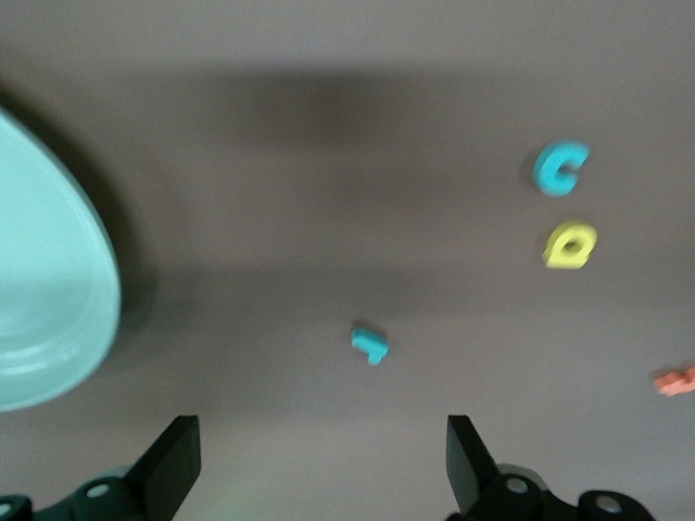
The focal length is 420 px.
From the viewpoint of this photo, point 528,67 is 7.4 inches away.
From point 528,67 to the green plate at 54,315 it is 10.7 inches.
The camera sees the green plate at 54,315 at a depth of 9.0 inches.
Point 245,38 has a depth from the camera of 6.9 inches.
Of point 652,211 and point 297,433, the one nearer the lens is point 652,211.
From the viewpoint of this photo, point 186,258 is 8.9 inches away.
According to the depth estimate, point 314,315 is 10.0 inches from the camera.
